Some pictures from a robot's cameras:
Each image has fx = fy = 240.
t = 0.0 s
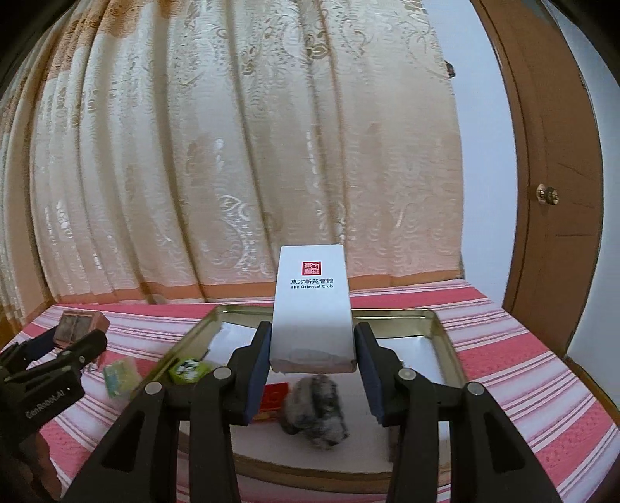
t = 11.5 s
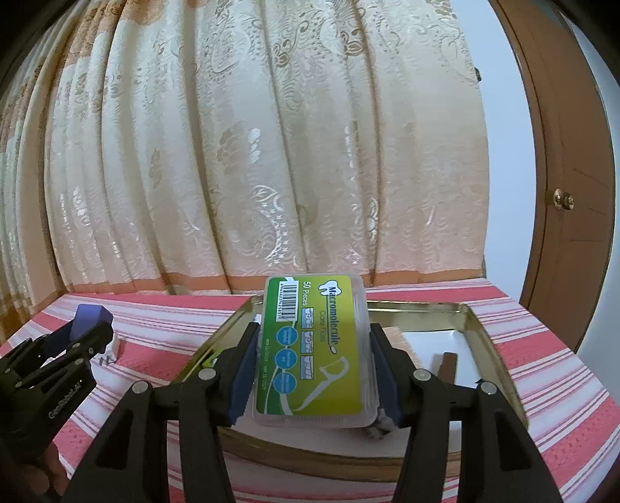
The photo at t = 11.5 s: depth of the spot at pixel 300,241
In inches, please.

16 inches

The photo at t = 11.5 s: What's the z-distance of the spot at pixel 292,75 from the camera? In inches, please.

13 inches

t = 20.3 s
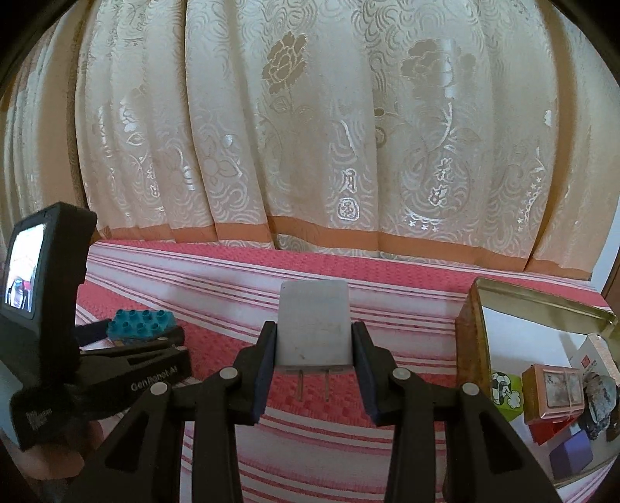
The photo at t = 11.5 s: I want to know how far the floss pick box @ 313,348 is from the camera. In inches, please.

4 inches

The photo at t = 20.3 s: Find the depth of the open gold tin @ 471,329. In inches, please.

6 inches

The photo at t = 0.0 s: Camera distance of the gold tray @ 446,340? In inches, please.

8 inches

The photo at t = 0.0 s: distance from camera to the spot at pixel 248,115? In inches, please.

13 inches

